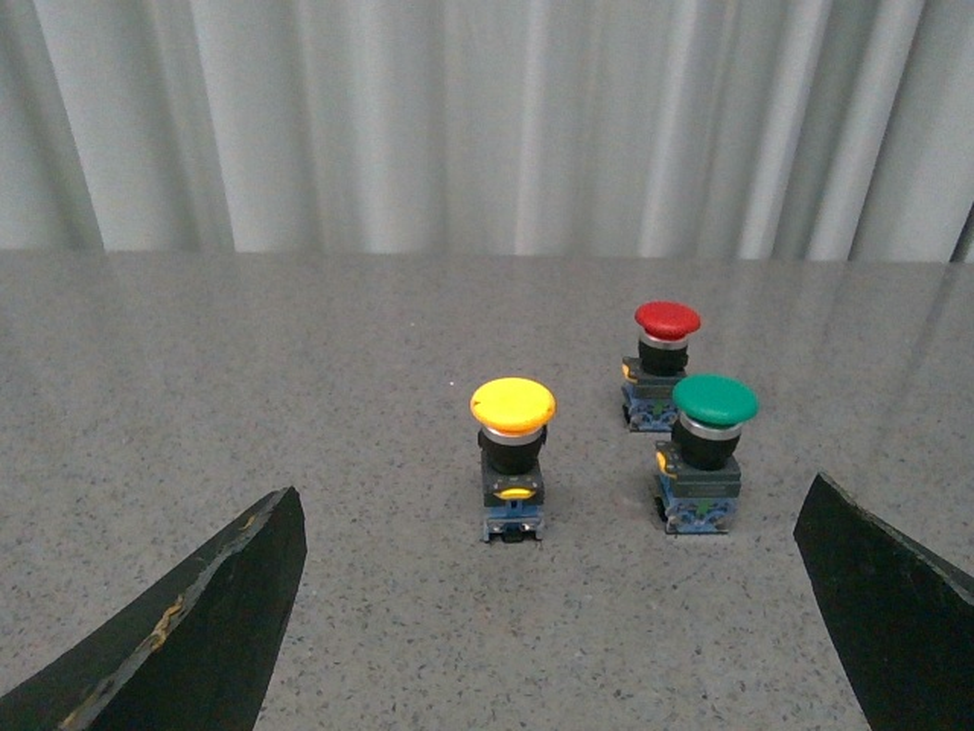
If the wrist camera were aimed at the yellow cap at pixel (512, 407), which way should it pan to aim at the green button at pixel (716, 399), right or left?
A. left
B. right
B
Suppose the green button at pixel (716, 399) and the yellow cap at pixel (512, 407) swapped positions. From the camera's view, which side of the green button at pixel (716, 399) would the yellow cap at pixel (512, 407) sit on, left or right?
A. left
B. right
B
